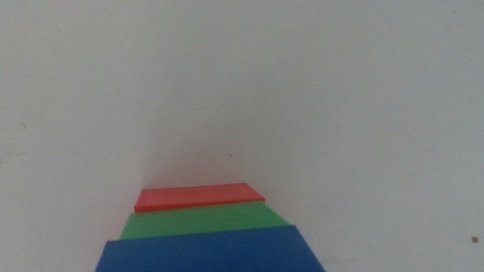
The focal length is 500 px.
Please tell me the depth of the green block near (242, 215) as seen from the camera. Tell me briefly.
Somewhere near 19.6 cm.

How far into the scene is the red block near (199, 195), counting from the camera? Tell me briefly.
Roughly 22.3 cm.

